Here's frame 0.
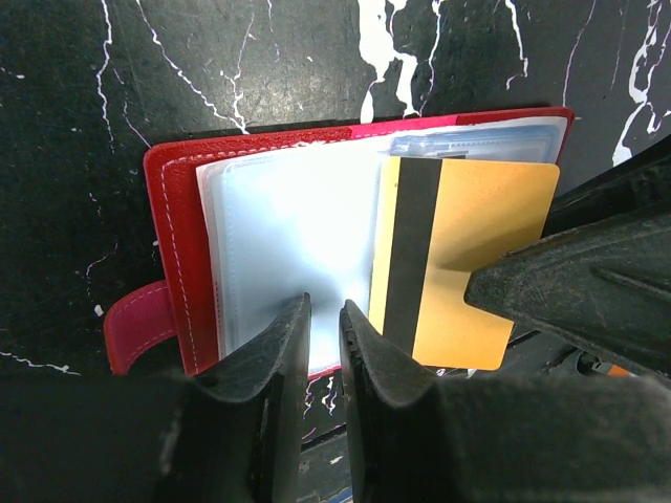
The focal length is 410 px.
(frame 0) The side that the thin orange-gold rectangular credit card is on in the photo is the right.
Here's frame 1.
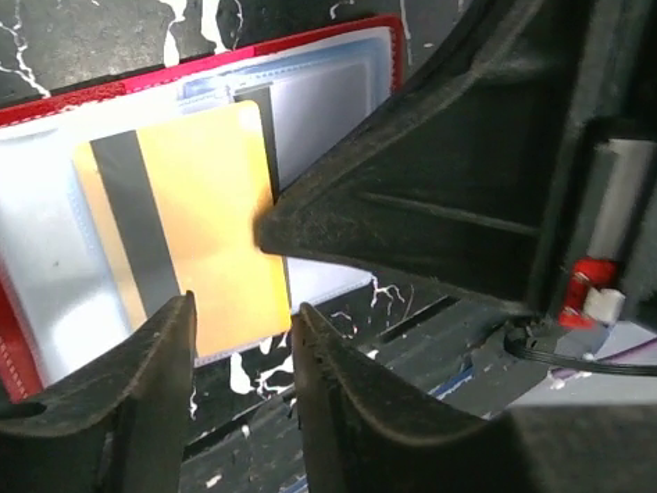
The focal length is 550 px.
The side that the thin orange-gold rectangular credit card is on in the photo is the left.
